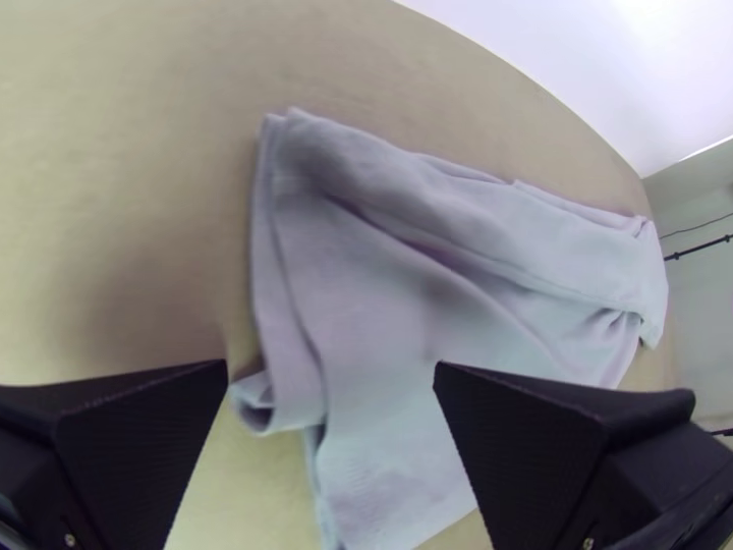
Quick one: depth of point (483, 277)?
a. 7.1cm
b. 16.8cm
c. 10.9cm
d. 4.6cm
b
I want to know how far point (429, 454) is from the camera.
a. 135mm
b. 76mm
a
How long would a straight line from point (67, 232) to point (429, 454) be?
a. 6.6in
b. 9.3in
a
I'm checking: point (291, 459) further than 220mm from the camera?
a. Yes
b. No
b
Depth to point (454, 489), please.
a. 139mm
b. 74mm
a
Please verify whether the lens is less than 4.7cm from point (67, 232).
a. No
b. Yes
a
